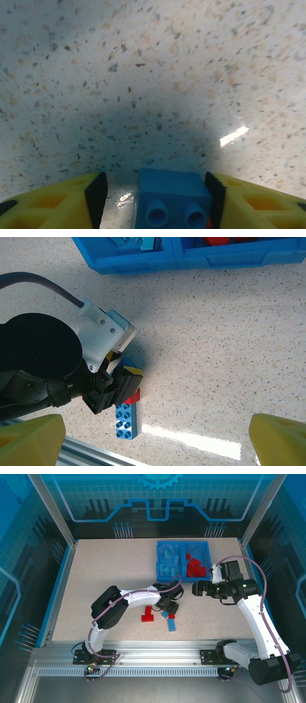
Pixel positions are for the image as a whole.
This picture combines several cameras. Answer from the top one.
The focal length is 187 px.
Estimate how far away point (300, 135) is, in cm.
9.7
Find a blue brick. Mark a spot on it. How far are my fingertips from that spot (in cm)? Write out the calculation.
Where the fingertips would meet: pixel (155, 182), depth ~ 9.3 cm
Blue brick: pixel (172, 195), depth ~ 7.8 cm
Ahead = object depth - fingertip depth = 7.8 - 9.3 = -1.5 cm
Right of the fingertips ~ 0.7 cm
Down from the fingertips ~ 0.0 cm
Distance = sqrt(ahead**2 + right**2 + down**2) = sqrt((-1.5)**2 + 0.7**2 + 0.0**2) = 1.7 cm
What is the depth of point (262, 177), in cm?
10.0
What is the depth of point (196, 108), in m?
0.090
